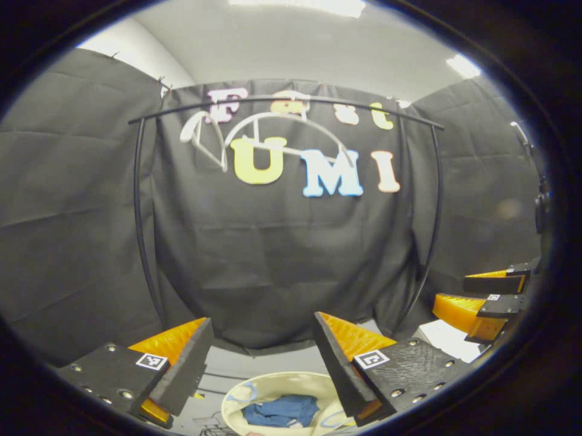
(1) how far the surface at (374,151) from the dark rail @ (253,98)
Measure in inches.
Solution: 36.7
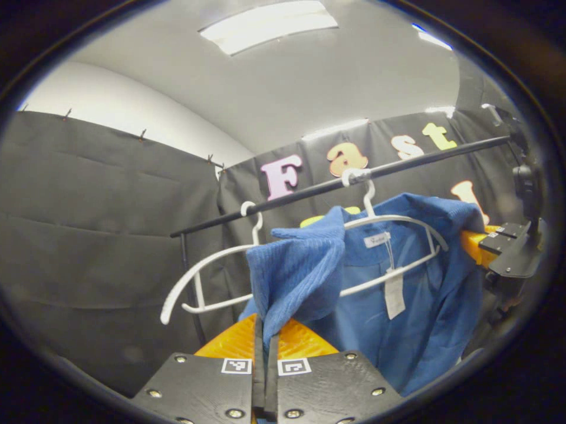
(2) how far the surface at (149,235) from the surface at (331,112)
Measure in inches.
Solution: 107.7
